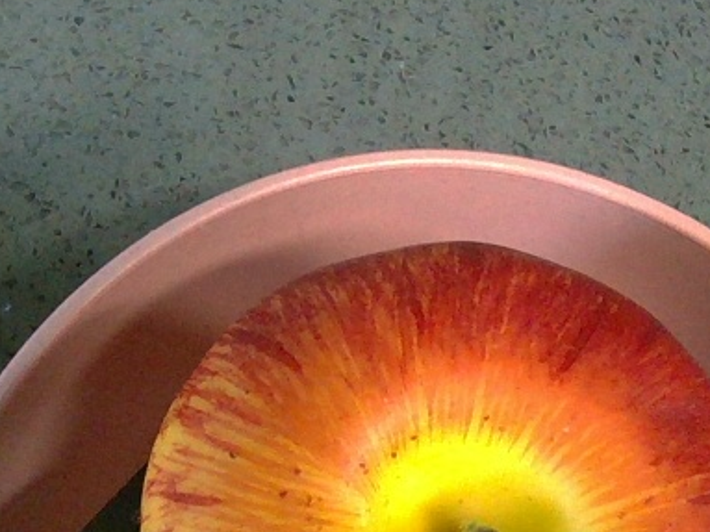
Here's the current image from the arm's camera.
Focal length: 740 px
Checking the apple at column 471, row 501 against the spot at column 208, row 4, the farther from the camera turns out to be the spot at column 208, row 4.
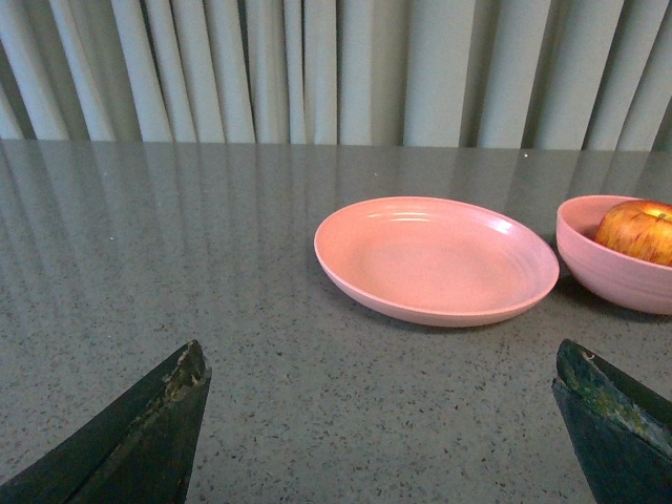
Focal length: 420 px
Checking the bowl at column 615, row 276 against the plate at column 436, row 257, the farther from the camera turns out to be the plate.
